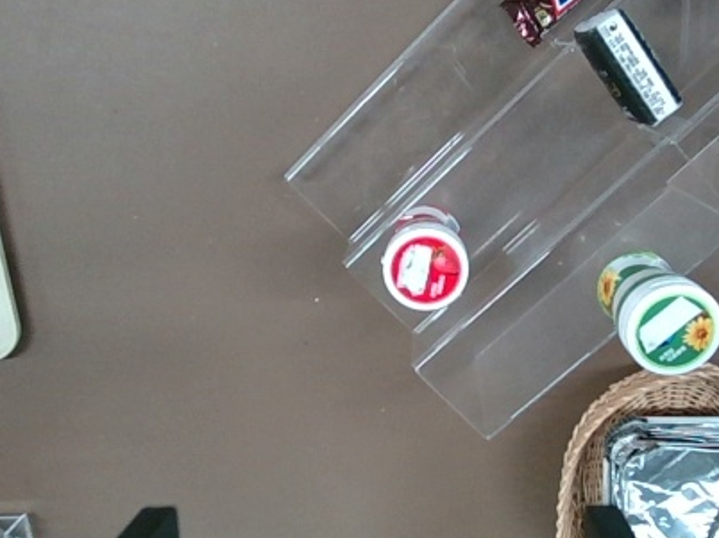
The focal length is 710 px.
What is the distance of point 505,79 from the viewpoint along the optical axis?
558mm

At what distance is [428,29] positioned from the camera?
549 millimetres

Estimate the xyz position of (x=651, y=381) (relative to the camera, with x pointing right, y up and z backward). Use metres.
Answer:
(0.246, -0.095, -0.577)

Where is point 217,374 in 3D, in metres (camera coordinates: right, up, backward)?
(-0.127, -0.095, -0.654)

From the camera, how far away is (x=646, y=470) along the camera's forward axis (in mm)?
576

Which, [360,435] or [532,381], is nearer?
[532,381]

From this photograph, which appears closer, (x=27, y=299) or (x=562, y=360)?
(x=562, y=360)

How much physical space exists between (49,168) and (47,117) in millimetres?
42

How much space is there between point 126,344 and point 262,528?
0.218 metres

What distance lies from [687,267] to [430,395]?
264 millimetres

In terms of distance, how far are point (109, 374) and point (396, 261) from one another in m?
0.365

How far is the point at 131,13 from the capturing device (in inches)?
22.54

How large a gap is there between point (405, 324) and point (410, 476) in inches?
6.09

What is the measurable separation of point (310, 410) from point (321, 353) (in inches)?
2.28

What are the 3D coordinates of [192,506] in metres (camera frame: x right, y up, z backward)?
(-0.157, -0.226, -0.695)

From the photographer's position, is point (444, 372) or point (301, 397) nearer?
point (444, 372)

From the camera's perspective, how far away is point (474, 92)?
562 millimetres

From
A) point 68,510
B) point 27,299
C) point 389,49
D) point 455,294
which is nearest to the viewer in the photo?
point 455,294

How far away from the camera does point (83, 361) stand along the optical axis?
665 millimetres

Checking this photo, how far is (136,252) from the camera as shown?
24.78 inches

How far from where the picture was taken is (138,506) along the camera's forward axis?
0.703m

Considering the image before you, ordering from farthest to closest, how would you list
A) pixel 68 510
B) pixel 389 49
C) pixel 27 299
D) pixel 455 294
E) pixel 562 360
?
pixel 68 510
pixel 27 299
pixel 389 49
pixel 562 360
pixel 455 294

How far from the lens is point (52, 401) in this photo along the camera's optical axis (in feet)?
2.230
